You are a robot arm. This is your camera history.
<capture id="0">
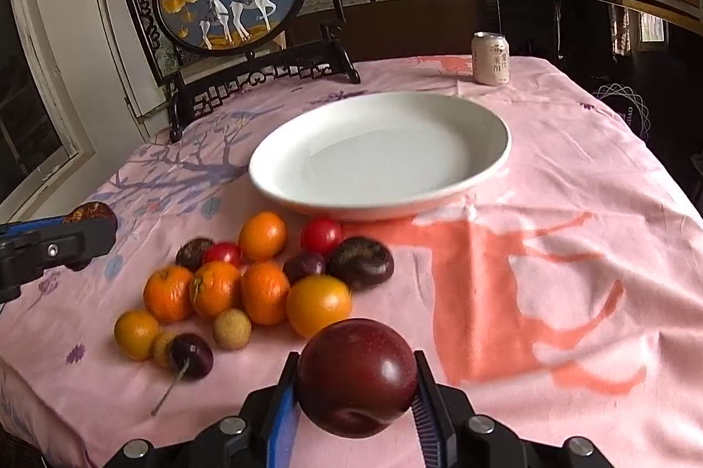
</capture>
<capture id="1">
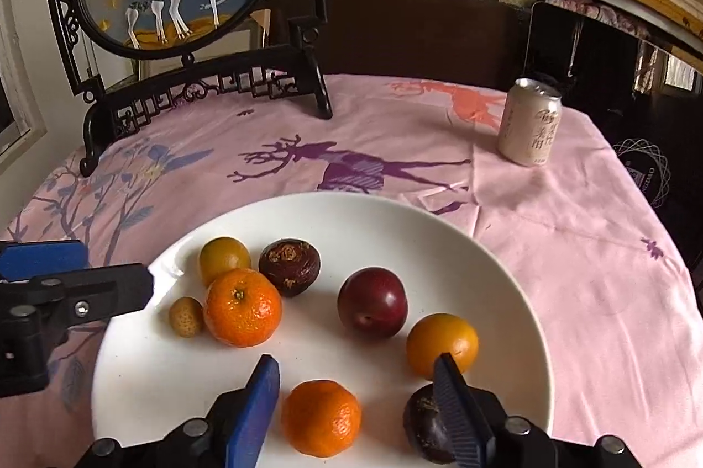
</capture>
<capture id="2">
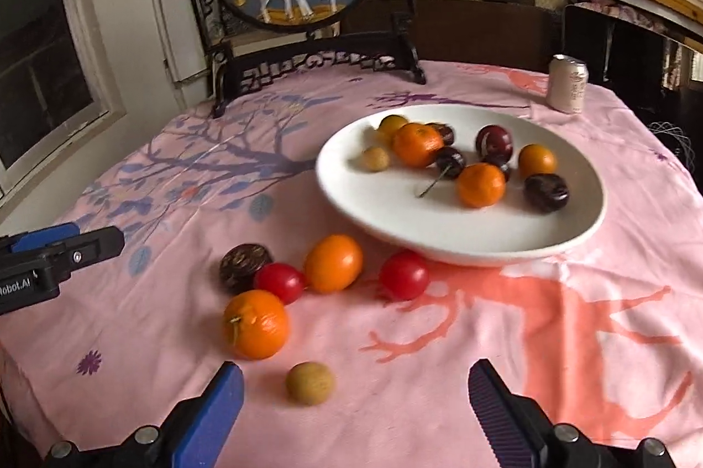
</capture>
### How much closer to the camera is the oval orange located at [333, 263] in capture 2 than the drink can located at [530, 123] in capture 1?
8.5 cm.

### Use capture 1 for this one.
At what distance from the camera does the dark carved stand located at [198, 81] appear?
39.2 cm.

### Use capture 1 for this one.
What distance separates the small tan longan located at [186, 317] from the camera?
18.4 cm.

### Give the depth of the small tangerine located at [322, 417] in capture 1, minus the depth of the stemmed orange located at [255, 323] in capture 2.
-3.8 cm.

